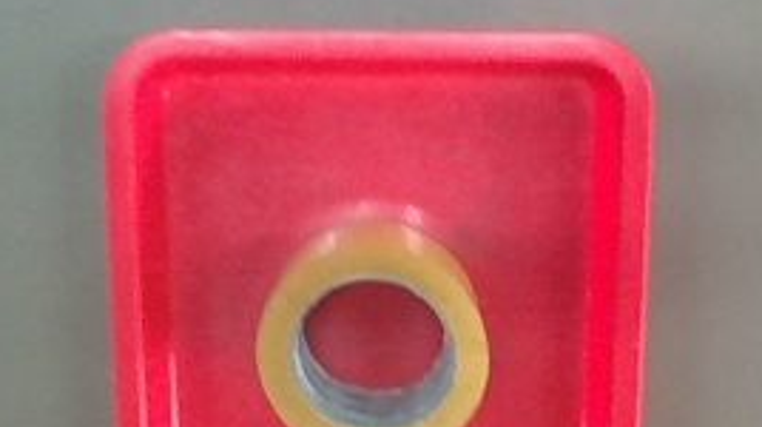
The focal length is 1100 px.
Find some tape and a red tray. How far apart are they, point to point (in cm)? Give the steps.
Tape: pixel (345, 419), depth: about 54.4 cm
Red tray: pixel (476, 152), depth: about 56.4 cm
Gap across the image: about 14.7 cm
Depth gap = 56.4 - 54.4 = 2.0 cm
Total distance = sqrt(gap across the image^2 + depth gap^2) = sqrt(14.7^2 + 2.0^2) = 14.8 cm
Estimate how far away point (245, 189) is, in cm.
56.4
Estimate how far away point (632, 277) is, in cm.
54.8
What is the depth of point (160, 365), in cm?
57.0
